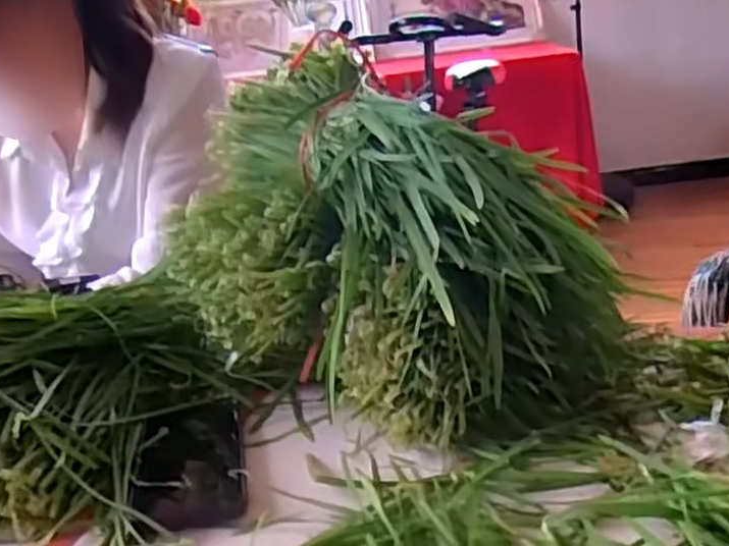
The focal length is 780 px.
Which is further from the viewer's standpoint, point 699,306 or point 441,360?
point 699,306

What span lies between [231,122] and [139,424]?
263mm

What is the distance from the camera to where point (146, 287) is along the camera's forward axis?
0.719 m

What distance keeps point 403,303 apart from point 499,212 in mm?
92

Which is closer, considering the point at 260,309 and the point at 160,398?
the point at 260,309

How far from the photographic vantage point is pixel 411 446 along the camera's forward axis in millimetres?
578

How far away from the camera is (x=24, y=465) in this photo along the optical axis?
0.546 meters

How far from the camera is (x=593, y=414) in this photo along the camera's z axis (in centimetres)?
59.8

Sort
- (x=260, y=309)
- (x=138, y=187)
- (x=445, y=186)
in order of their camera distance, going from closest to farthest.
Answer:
(x=445, y=186), (x=260, y=309), (x=138, y=187)

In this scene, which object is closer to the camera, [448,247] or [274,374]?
[448,247]

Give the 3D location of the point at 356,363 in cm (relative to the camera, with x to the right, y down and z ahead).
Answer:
(-0.6, 6.6, 57.5)

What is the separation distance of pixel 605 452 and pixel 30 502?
0.397 metres

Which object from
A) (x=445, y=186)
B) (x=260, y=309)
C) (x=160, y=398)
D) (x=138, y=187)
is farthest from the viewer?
(x=138, y=187)

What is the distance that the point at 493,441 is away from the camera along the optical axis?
1.848ft

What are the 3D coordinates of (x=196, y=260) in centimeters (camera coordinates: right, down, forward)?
(-14.9, -1.1, 69.4)

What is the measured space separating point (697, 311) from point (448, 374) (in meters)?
0.611

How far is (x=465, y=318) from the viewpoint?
542 millimetres

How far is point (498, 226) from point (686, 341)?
252mm

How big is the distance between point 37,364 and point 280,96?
0.295 m

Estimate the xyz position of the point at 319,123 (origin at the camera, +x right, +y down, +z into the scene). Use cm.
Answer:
(-3.6, -12.1, 63.7)

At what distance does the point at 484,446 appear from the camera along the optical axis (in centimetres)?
56.3

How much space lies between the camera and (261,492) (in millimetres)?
550

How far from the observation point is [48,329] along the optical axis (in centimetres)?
64.6
